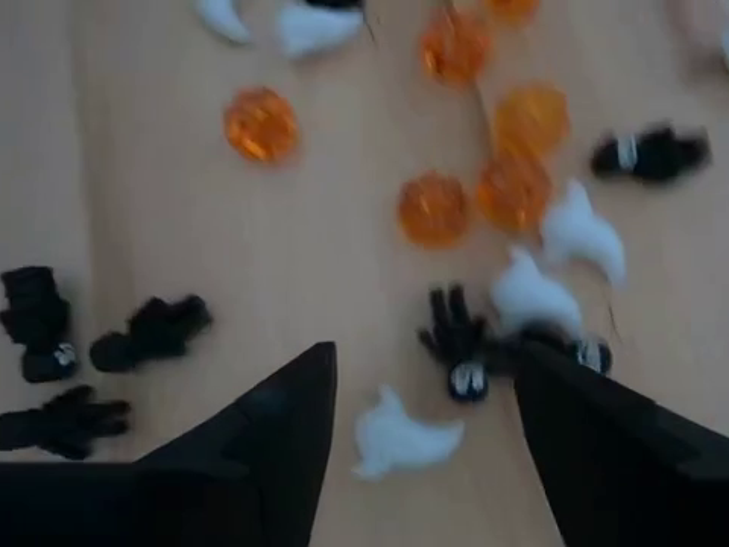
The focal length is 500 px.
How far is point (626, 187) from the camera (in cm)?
16.3
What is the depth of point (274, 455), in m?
0.064
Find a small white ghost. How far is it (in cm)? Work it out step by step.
Pixel: (403, 442)
Edges: (356, 423), (438, 463)
Span in the image = √((438 - 356)² + (463 - 423)²) = 91 px
Real span ≈ 2.6 cm
Depth = focal length × real span / span in the image = 500 × 2.6 / 91 = 14.3 cm
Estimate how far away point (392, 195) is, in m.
0.163
